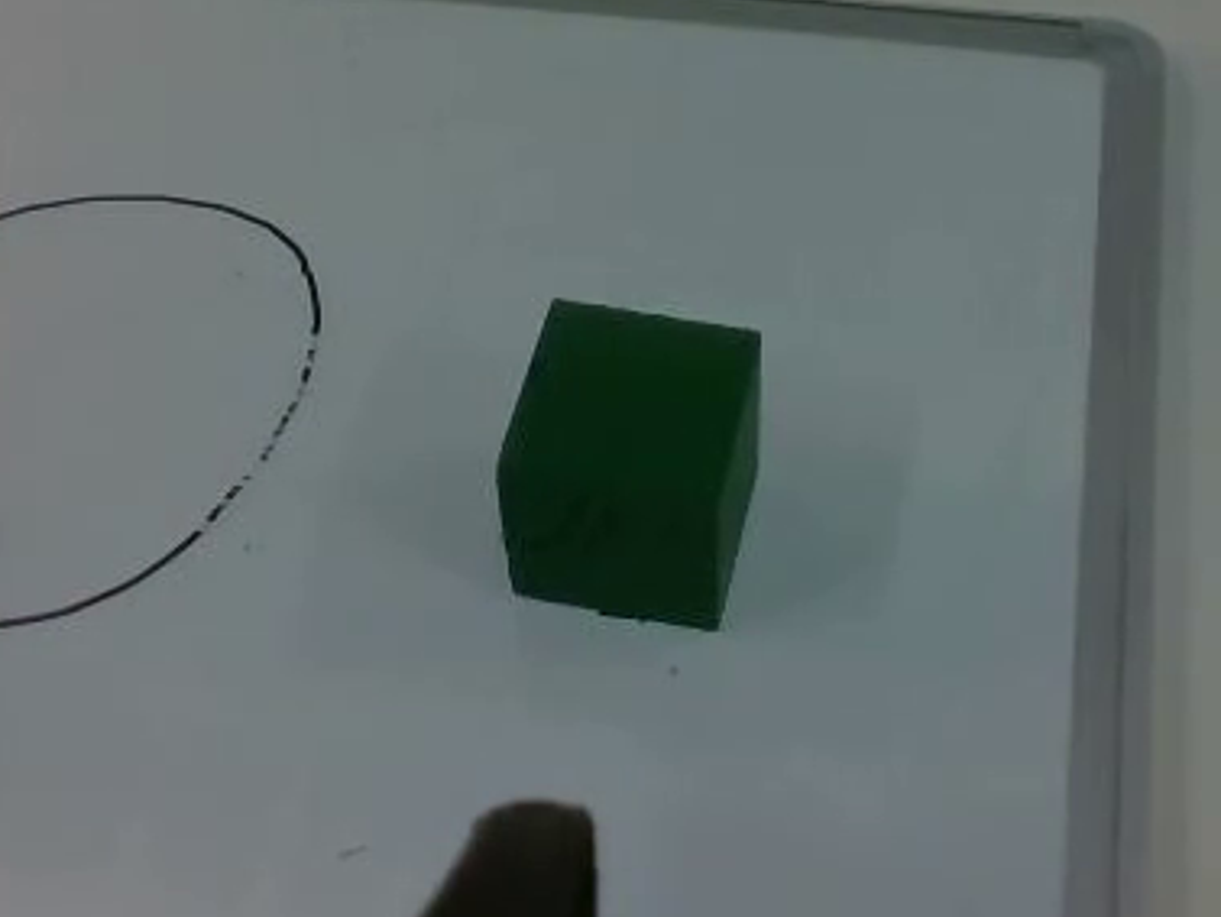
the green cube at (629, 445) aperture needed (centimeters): 5.6
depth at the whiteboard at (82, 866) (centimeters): 40.4
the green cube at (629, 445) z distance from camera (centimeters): 40.8
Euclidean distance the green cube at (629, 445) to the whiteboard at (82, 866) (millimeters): 140
